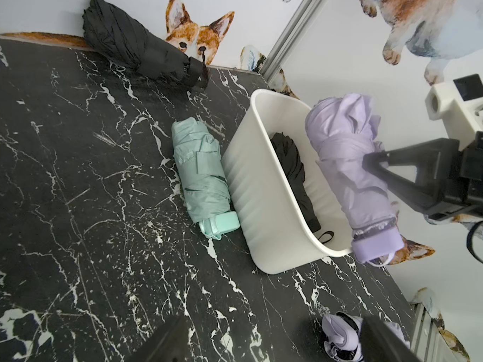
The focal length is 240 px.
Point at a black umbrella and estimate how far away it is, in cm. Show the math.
Position in the image: (115, 33)
Endpoints: (133, 68), (152, 34)
Span in the image = √((152 − 133)² + (68 − 34)²) = 39 px
Actual span ≈ 5.7 cm
Depth = focal length × actual span / span in the image = 240 × 5.7 / 39 = 35.1 cm
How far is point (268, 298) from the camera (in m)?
0.345
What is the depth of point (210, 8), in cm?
45.2
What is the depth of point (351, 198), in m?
0.273
